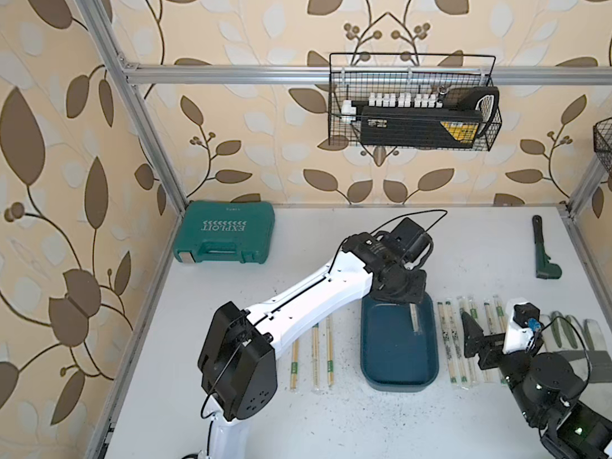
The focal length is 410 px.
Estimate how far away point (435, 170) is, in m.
1.160
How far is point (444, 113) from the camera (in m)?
0.845
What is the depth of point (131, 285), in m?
1.007
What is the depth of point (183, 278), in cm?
108.3
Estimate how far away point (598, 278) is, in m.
1.117
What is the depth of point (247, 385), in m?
0.476
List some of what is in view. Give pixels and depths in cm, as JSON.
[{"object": "green plastic tool case", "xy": [240, 232], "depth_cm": 111.0}, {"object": "black power supply box", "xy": [382, 127], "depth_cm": 85.0}]
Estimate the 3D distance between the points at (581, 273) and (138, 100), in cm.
119.2
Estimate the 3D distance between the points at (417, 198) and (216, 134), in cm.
59.2
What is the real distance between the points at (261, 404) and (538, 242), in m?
0.894
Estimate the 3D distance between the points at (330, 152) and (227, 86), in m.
0.302
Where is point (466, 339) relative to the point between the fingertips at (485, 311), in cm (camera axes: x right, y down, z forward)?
-4.6, 4.4, -3.2
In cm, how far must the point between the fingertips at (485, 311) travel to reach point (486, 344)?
9.5
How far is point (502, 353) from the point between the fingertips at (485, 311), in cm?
10.3
